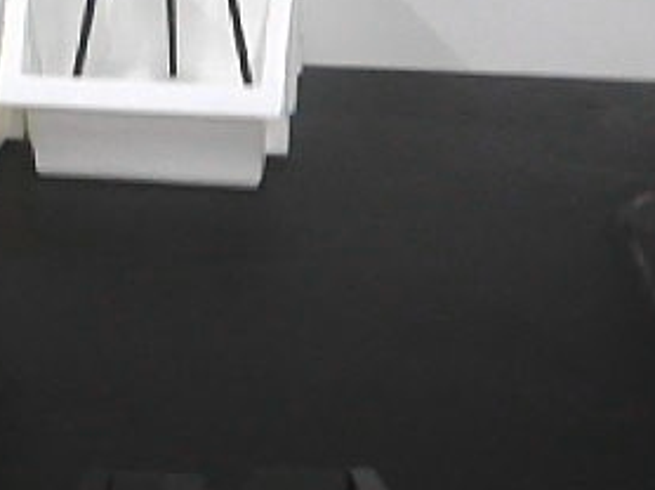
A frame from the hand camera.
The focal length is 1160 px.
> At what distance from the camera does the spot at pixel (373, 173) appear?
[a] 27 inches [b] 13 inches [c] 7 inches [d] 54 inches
[a] 27 inches
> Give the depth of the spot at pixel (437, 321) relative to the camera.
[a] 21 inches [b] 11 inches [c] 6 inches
[a] 21 inches
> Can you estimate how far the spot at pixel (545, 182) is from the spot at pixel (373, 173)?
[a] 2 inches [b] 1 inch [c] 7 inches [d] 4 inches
[d] 4 inches
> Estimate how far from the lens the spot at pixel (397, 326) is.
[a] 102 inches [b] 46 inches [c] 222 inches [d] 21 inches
[d] 21 inches
